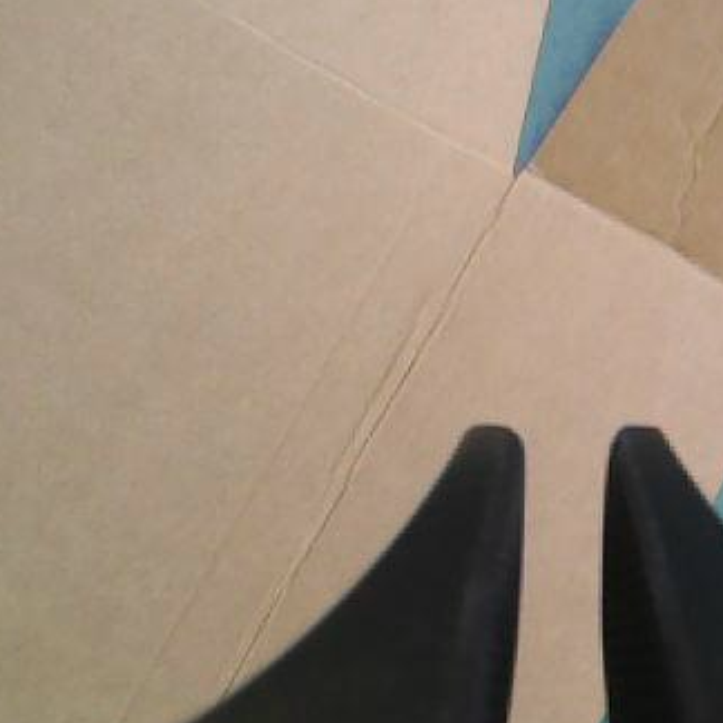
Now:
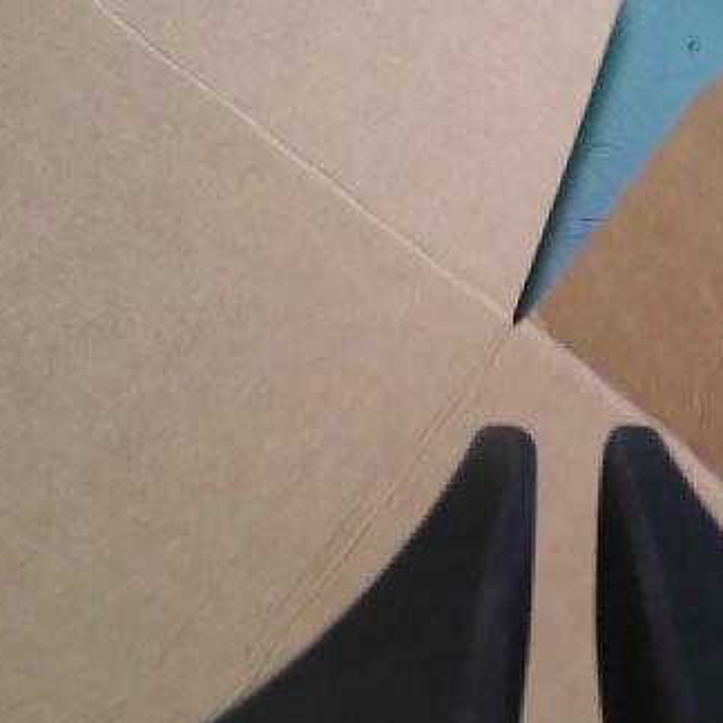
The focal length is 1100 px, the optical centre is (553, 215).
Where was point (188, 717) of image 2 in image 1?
[167, 708]
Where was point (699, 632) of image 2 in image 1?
on the gripper
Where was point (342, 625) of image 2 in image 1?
on the gripper
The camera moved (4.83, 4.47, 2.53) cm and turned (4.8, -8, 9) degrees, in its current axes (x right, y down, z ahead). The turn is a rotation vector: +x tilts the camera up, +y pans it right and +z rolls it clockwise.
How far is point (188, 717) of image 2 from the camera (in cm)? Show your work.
Same point in image 1: (167, 708)
Lens distortion: small
Corrected for the turn = (167, 708) rotated by (-4.8, 8, -9) degrees = (408, 848)
Parallax in x = 408 - 188 = 220 px
Pixels from centre = 408 - 553 = -145 px
Depth = (focal length * move right - pixels from centre * move ahead) / parallax = (1100 * 4.83 - (-145) * 2.53) / 220 = (5313 - (-366.85)) / 220 = 5679.85 / 220 = 25.8 cm
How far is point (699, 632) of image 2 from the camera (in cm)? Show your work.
Same point in image 1: it moves with the camera, so can't triangulate
Depth by eye ≈ 7.9 cm
